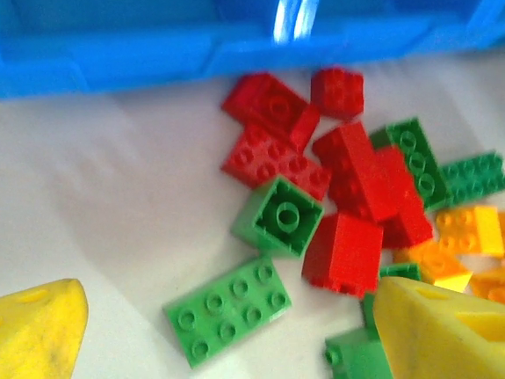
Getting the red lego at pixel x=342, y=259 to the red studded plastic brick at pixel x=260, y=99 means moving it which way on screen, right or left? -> left
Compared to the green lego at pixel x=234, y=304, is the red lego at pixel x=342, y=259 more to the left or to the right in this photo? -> right
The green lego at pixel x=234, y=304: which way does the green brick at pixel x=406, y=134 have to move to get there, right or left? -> left
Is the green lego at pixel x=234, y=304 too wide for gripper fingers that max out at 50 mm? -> no
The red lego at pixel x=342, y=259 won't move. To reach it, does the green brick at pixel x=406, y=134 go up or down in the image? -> down
